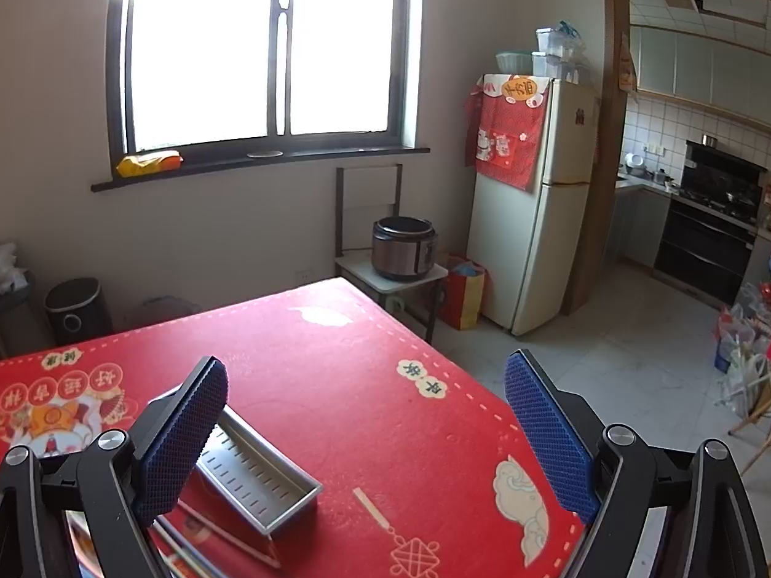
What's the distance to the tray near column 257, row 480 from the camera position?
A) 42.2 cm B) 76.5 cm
A
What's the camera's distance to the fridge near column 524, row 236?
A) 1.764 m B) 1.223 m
A
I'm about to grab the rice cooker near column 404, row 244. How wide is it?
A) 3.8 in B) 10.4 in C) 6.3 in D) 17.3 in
B
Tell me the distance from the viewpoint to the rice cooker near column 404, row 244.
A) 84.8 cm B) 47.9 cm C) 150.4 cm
C
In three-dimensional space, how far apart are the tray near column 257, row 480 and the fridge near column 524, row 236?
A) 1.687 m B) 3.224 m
A
